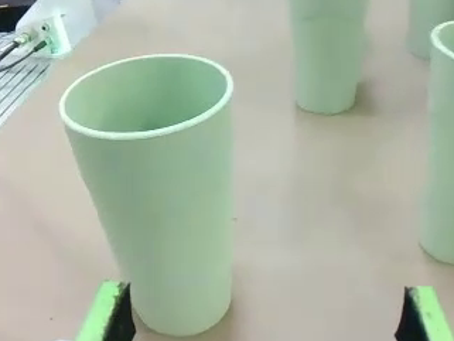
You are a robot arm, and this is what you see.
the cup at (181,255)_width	3 in.
